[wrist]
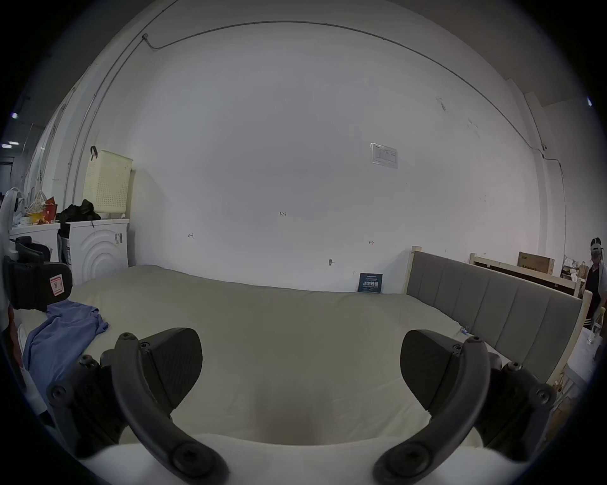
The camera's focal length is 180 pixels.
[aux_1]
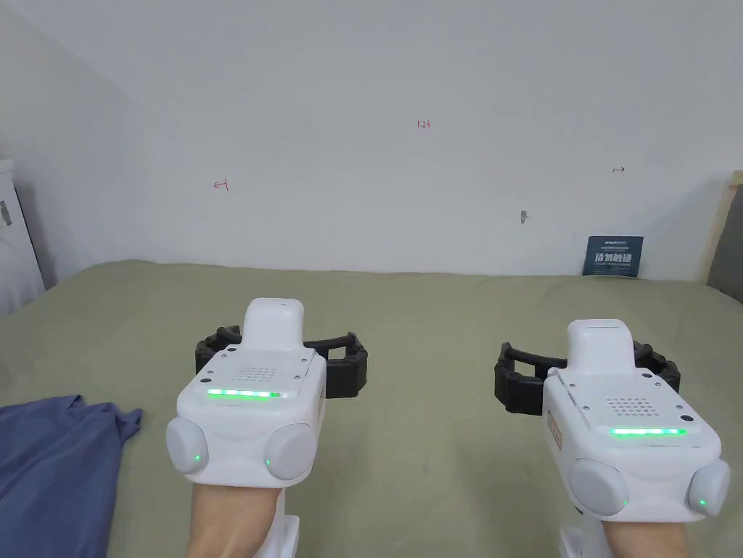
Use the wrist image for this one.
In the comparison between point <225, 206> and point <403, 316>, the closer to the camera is point <403, 316>.
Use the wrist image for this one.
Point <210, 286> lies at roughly 926 mm from the camera.
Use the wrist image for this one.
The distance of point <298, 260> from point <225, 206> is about 595 mm.
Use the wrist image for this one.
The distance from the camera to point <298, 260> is 1143 mm.
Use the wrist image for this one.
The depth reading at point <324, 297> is 982 mm.
